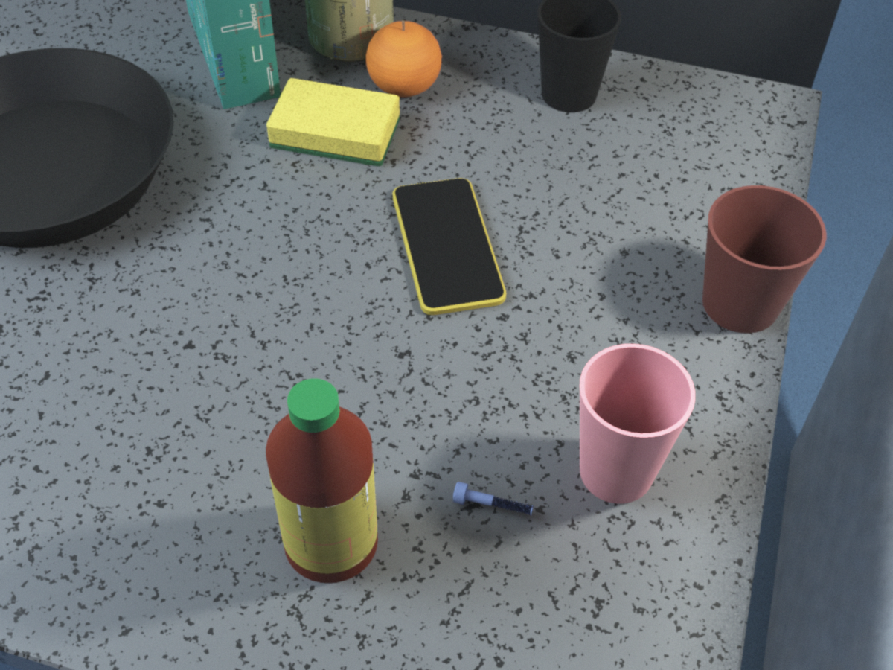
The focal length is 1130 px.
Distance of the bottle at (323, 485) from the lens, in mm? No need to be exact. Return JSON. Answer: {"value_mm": 684}
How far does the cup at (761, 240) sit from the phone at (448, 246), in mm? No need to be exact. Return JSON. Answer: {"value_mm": 260}
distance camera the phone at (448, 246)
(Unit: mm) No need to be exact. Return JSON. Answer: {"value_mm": 968}
